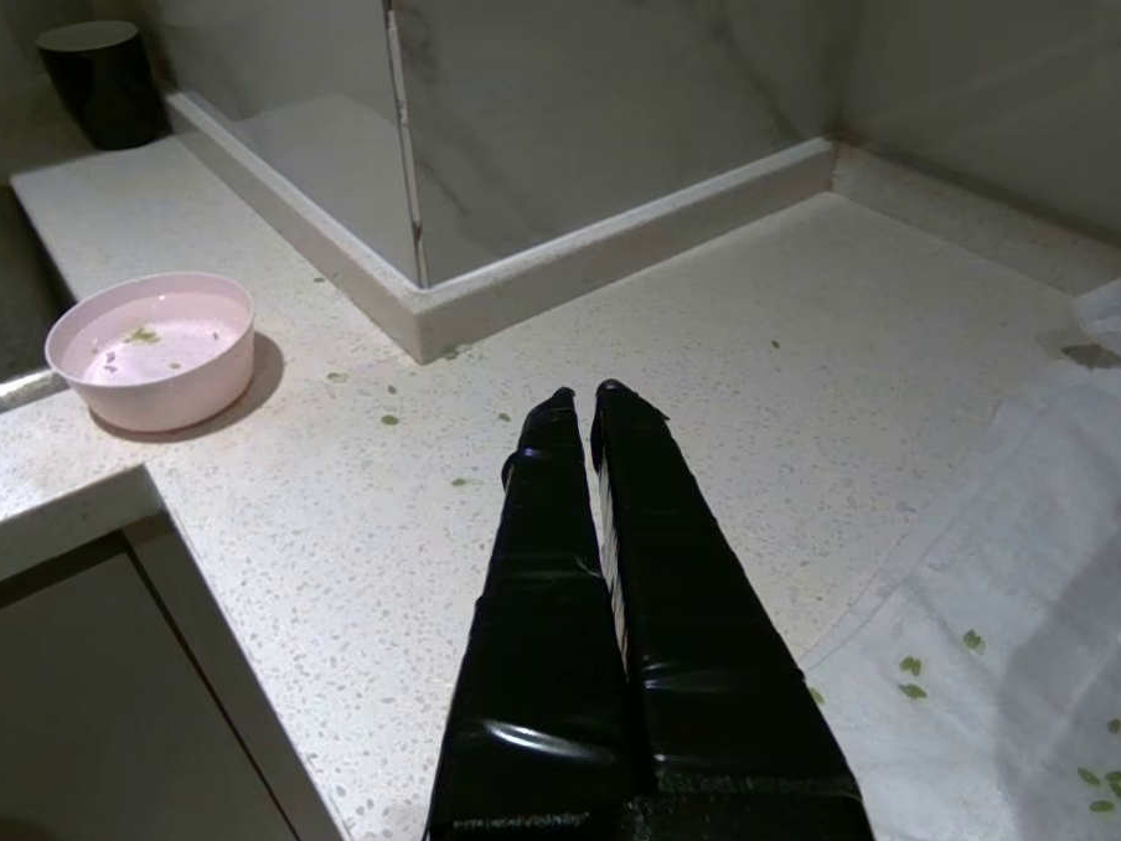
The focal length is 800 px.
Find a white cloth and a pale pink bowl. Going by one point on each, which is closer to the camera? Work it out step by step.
White cloth: at (1042, 560), depth ≈ 39.1 cm
Pale pink bowl: at (149, 345), depth ≈ 54.1 cm
Compare the depths: 39.1 < 54.1
Closer to the camera: white cloth
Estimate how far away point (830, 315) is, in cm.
55.4
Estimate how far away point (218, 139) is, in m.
0.702
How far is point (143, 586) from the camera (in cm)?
53.1
